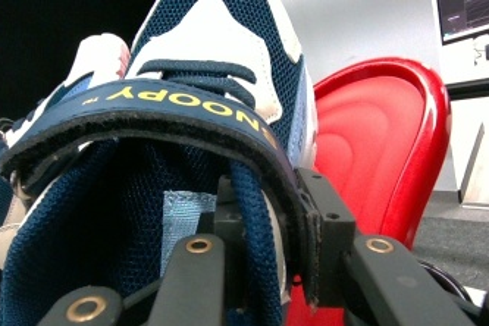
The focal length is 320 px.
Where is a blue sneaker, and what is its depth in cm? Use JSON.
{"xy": [206, 116], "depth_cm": 7.1}
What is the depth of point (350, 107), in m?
0.256
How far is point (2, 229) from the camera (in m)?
0.214
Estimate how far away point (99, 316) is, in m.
0.054
